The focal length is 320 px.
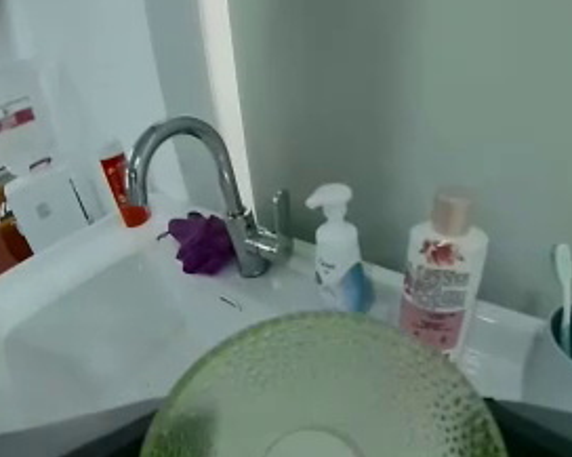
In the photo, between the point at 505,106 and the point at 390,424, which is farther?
the point at 505,106

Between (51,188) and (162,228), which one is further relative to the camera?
(51,188)

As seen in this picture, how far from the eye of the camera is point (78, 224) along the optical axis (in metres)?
1.41

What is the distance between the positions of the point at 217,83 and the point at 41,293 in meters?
0.59

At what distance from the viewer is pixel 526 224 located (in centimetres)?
37.8

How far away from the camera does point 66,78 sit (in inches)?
42.31

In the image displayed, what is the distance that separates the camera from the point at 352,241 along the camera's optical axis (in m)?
0.35

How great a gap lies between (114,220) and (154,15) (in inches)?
19.87

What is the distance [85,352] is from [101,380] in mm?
73

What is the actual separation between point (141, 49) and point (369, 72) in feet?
1.46

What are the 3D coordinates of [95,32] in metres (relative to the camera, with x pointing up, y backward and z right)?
(0.505, -0.713, -0.505)

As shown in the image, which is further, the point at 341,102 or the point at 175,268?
the point at 175,268

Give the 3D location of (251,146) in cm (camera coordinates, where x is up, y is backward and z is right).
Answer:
(19.4, -74.6, -8.4)

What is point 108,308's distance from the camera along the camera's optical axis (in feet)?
1.84

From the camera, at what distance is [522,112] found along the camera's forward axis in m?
0.33

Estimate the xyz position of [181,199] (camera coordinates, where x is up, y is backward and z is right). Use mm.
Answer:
(69, -731, -241)

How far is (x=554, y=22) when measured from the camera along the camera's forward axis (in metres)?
0.26

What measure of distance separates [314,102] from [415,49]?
0.21 m

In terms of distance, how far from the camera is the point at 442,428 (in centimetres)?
7.2

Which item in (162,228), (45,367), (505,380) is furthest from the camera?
(162,228)

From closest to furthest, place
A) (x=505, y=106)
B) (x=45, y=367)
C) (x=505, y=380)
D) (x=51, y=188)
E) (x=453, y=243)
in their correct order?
(x=453, y=243), (x=505, y=380), (x=505, y=106), (x=45, y=367), (x=51, y=188)

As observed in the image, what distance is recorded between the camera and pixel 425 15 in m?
0.36

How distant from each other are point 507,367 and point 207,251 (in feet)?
1.59
